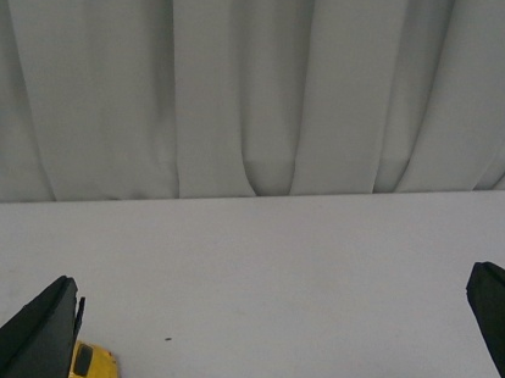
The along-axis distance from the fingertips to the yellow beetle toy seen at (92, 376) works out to 14 cm.
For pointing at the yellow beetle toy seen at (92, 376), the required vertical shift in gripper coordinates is down.
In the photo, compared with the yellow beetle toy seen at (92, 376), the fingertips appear higher.
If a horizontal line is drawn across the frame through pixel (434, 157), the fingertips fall below it.
